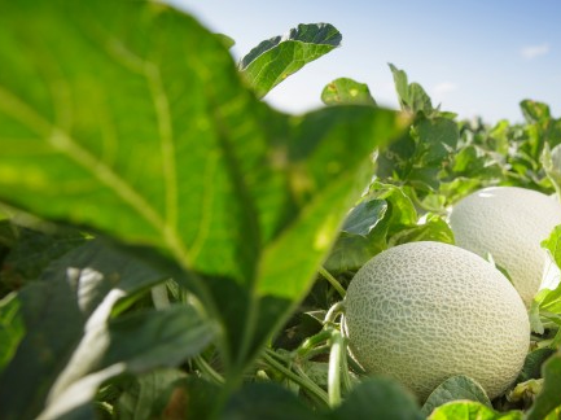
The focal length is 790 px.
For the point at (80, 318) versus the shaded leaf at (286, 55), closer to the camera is the point at (80, 318).
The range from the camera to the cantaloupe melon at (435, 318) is 59.2cm.
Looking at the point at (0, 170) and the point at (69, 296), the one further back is the point at (69, 296).
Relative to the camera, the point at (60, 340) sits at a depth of 38.1cm.
